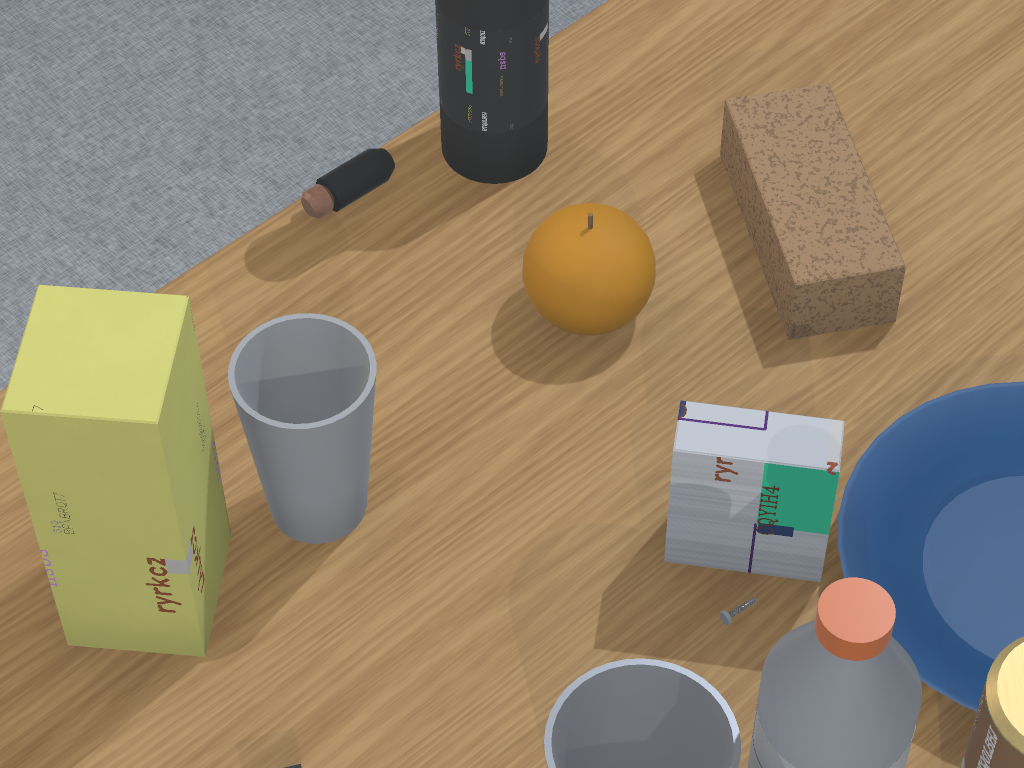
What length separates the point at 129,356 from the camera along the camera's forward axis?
3.247 feet

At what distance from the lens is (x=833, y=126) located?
126.4 cm

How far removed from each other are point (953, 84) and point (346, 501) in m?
0.461

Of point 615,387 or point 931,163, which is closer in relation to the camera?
point 615,387

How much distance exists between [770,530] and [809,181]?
223 millimetres

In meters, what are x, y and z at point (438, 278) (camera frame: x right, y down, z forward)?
(-0.040, -0.057, 1.259)

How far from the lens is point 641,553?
3.764 feet

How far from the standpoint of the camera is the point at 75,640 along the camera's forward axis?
1111 millimetres

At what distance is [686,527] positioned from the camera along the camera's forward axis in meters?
1.118

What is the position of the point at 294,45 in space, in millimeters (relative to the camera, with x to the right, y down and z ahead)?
(-239, -372, 2573)

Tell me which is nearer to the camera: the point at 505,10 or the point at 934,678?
the point at 934,678

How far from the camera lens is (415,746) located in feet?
3.547

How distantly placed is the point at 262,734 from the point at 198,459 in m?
0.134

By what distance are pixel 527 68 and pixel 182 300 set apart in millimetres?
306

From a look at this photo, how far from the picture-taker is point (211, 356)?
1.226 meters

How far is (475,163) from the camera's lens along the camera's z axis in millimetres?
1291

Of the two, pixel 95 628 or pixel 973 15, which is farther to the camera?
pixel 973 15
